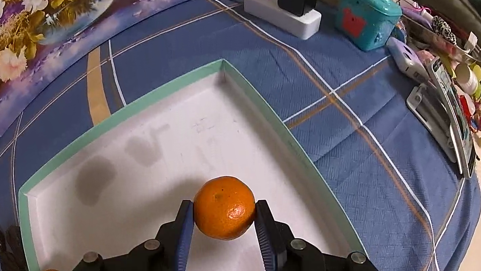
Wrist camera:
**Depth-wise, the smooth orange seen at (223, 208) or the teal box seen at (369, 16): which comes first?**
the smooth orange

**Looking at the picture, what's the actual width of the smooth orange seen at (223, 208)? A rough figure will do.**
3 cm

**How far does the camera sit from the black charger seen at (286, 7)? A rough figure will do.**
21 cm

